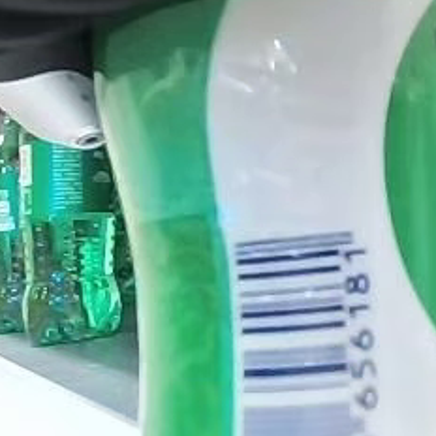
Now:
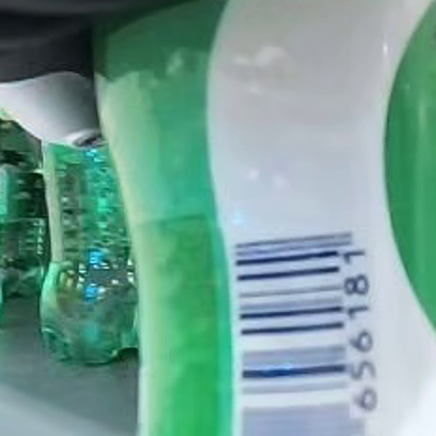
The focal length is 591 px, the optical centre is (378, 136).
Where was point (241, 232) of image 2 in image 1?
moved
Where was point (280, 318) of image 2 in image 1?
moved
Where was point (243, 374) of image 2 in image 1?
moved
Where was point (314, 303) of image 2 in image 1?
moved
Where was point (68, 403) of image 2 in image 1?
hidden
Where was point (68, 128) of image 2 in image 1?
on the gripper
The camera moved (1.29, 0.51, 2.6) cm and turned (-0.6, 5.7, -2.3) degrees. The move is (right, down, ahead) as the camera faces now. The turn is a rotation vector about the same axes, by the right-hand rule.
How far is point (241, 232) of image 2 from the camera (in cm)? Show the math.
Same point in image 1: it moved, so can't triangulate
Estimated depth ≈ 6.2 cm
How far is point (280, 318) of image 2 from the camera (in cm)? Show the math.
Same point in image 1: it moved, so can't triangulate
Estimated depth ≈ 6.0 cm
